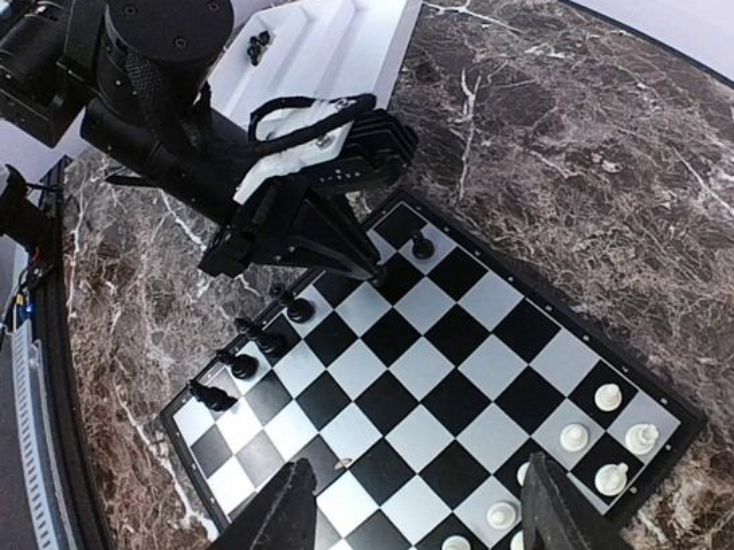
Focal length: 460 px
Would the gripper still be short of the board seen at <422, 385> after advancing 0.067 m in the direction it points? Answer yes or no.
Yes
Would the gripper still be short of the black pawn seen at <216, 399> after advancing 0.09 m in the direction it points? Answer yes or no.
Yes
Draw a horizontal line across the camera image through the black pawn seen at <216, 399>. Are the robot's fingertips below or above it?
Below
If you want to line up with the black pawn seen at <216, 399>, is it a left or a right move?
left
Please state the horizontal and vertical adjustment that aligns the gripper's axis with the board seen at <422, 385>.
0.002 m right and 0.110 m down
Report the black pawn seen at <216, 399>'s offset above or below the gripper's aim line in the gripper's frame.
0.142 m down
